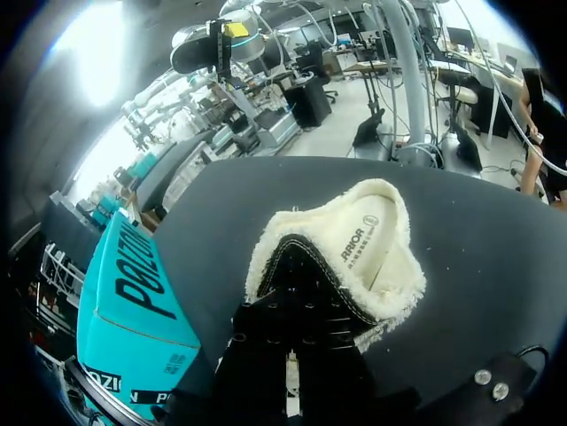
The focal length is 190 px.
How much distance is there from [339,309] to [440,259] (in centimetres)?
15.4

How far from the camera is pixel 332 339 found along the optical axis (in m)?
0.065

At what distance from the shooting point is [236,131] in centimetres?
202.3

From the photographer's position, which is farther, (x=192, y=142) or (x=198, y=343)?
(x=192, y=142)

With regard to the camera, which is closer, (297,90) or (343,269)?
(343,269)

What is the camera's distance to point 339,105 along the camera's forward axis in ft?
7.206

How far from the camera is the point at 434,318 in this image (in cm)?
11.9

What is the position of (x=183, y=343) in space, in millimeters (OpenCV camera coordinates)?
(-136, 164, 175)

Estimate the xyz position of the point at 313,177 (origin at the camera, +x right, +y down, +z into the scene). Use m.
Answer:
(0.043, -0.069, 0.318)

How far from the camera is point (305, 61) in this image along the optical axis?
2.077 metres

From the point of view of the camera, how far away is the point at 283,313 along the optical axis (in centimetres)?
8.1

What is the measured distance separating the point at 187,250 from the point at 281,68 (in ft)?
7.569

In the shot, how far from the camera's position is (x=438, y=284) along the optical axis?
13.6 cm

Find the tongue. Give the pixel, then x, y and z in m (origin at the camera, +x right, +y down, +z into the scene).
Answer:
[301,275], at (0.008, 0.037, 0.116)

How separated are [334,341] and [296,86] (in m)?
2.197

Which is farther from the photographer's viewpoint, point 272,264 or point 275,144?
point 275,144

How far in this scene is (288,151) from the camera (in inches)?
72.73

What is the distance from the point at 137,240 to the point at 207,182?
26.1 cm
